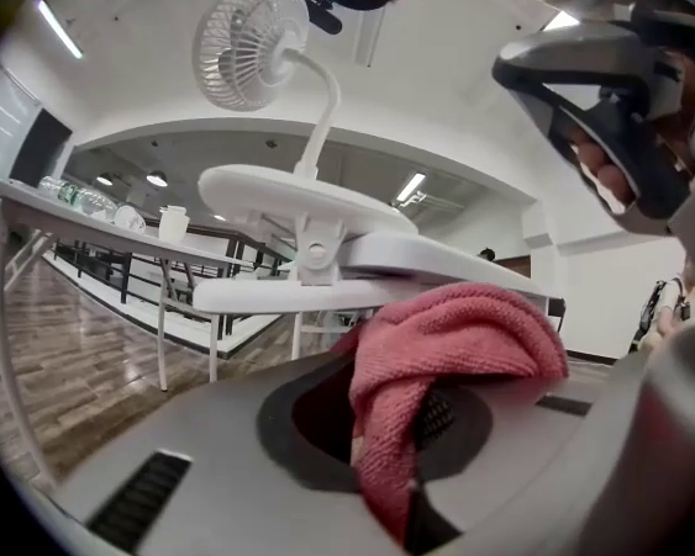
From where this photo was taken, how far away is the point at x=484, y=236?
2.92 m.
From where this photo was taken, how far away is the point at x=478, y=128?
1.53 m.
From where this photo was taken, how far away is the point at x=501, y=126?
1.56 m.
From where this photo was taken, how far away is the point at x=228, y=348?
1.30 m.
From where this photo was taken, how far away is the point at x=216, y=126?
1.40 m.
From where this photo was taken, how far away is the point at x=403, y=115?
1.45 m.
